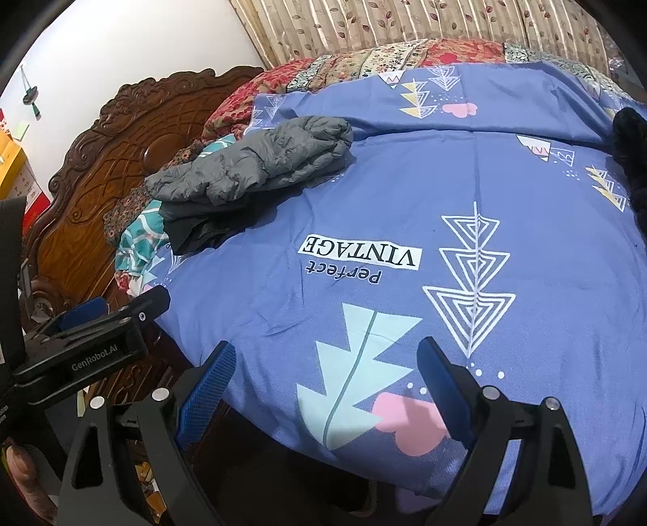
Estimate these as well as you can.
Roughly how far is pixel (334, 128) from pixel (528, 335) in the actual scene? The direct distance between pixel (334, 128) and pixel (528, 335) works out to 46.7cm.
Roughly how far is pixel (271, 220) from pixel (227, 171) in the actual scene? The direct distance between pixel (271, 220) and pixel (227, 171) works out to 13.0cm.
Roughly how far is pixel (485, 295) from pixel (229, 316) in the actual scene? The direct distance between pixel (485, 295) and pixel (229, 316) works out to 31.6cm.
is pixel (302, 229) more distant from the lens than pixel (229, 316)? yes
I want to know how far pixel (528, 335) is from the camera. The distance between the camera and pixel (528, 335) comes out to 17.1cm.
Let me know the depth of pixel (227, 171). Along the camera's viewing axis, pixel (227, 171) is 41.4cm out.
